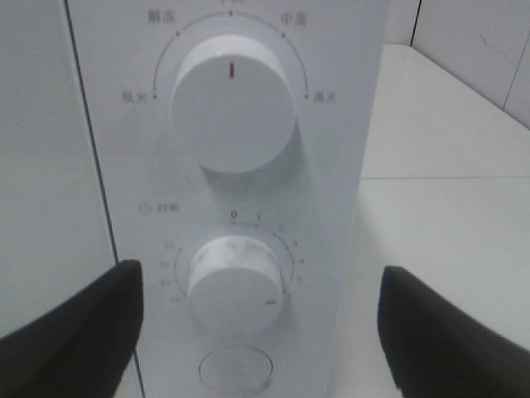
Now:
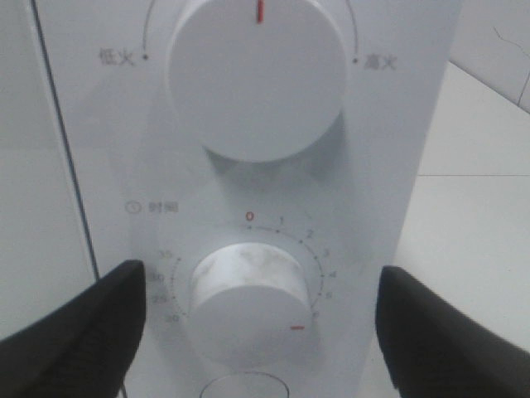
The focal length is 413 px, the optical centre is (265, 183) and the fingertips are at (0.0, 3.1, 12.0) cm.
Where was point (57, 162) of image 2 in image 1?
[89, 173]
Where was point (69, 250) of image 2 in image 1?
[97, 243]
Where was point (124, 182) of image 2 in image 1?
[139, 189]
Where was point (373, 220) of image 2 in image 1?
[330, 217]
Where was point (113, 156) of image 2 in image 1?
[131, 169]
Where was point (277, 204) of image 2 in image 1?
[255, 205]
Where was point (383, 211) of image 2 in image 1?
[336, 210]
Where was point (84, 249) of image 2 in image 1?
[108, 242]
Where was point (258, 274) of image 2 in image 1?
[240, 259]
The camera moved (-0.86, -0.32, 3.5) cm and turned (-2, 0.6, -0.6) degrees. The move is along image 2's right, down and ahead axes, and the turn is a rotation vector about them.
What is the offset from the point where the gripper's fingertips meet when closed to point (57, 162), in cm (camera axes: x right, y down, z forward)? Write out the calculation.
In image 1: (89, 173)
Lens distortion: small
Without the rotation = (89, 173) rotated by (2, -0.6, 0.6) degrees = (84, 157)
Disparity in x = 84 − 57 = 27 px
Pixels from centre = 84 − 265 = -181 px
Depth = (focal length × move right − pixels from centre × move ahead) / disparity = (413 × (-0.86) − (-181) × 3.5) / 27 = (-355.18 − (-633.5)) / 27 = 278.32 / 27 = 10.3 cm
Right of the camera = (x − centre x) × depth / focal length = (57 − 265) × 10.3 / 413 = -5.2 cm
Down from the camera = (y − centre y) × depth / focal length = (162 − 183) × 10.3 / 413 = -0.5 cm
From the fingertips = (right, down, depth) − fingertips = (-5.2, -0.5, 10.3) − (0.0, 3.1, 12.0) = (-5.2, -3.6, -1.7) cm
Between the fingers? no
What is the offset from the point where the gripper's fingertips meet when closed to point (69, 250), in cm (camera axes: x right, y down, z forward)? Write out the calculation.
In image 1: (97, 243)
Lens distortion: small
Without the rotation = (97, 243) rotated by (2, -0.6, 0.6) degrees = (92, 227)
Disparity in x = 92 − 69 = 23 px
Pixels from centre = 92 − 265 = -173 px
Depth = (focal length × move right − pixels from centre × move ahead) / disparity = (413 × (-0.86) − (-173) × 3.5) / 23 = (-355.18 − (-605.5)) / 23 = 250.32 / 23 = 10.9 cm
Right of the camera = (x − centre x) × depth / focal length = (69 − 265) × 10.9 / 413 = -5.2 cm
Down from the camera = (y − centre y) × depth / focal length = (250 − 183) × 10.9 / 413 = 1.8 cm
From the fingertips = (right, down, depth) − fingertips = (-5.2, 1.8, 10.9) − (0.0, 3.1, 12.0) = (-5.2, -1.3, -1.1) cm
Between the fingers? no
